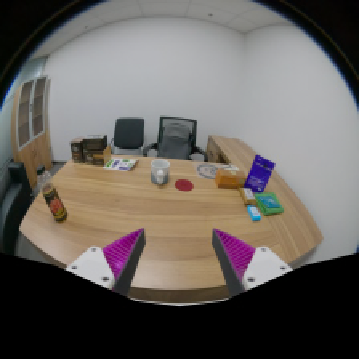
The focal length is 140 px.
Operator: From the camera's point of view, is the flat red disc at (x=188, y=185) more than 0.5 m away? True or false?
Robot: True
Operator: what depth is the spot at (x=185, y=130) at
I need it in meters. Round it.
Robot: Around 1.40 m.
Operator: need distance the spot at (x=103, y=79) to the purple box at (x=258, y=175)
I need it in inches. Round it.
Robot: That's roughly 85 in.
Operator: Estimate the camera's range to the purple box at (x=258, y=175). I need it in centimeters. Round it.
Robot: Approximately 67 cm.
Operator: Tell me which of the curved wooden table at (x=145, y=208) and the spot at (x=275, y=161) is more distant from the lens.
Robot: The spot at (x=275, y=161) is farther.
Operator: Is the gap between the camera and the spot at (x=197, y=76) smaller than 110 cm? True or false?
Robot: False
